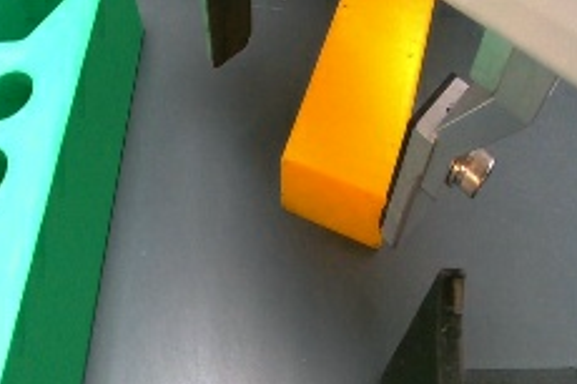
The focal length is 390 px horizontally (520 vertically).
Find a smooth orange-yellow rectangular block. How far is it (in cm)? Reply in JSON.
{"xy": [344, 144], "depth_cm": 17.2}
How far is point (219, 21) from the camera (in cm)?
16.3
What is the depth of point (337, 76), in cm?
19.0
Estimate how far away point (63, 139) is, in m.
0.155
